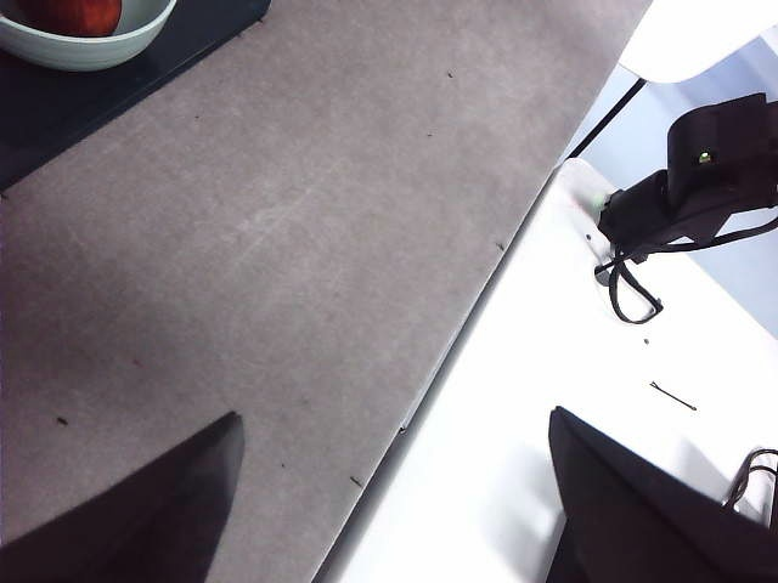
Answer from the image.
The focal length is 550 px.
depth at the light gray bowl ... 330 millimetres.
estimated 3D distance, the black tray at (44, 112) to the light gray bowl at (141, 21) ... 79 millimetres.
